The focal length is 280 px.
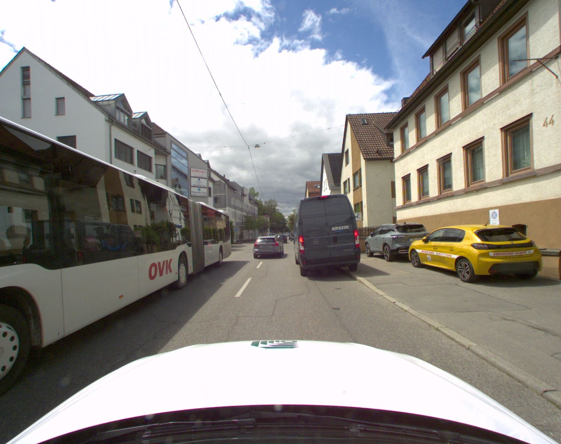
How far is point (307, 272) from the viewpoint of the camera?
1016cm

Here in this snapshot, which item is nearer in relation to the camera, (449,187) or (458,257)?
(458,257)

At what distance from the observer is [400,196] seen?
17.0 meters

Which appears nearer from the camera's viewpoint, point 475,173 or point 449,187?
point 475,173

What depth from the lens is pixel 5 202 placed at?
3014mm

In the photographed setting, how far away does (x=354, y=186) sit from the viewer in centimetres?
2744

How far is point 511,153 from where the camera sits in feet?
29.9

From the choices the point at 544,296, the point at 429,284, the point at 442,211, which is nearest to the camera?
the point at 544,296

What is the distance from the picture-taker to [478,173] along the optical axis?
1097 centimetres

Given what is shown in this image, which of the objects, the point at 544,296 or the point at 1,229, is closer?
the point at 1,229

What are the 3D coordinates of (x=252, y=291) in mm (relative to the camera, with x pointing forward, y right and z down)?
(7445, -765, 1819)

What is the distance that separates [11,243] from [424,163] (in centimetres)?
1529

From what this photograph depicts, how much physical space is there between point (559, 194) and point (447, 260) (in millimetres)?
3033

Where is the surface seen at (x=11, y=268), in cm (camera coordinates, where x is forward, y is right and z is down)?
(282, -279, 48)

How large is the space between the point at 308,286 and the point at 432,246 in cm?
419

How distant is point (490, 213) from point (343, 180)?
22.0m

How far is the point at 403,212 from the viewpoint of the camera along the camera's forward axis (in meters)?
16.7

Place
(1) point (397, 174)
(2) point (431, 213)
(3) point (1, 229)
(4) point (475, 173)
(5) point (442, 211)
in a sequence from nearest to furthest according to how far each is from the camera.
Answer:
(3) point (1, 229) < (4) point (475, 173) < (5) point (442, 211) < (2) point (431, 213) < (1) point (397, 174)

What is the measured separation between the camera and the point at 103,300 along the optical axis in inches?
169

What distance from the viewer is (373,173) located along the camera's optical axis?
23426 mm

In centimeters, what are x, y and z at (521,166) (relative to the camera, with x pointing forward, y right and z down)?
(906, 739, -168)

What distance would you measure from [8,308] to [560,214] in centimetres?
1096

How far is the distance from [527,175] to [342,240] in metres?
5.45
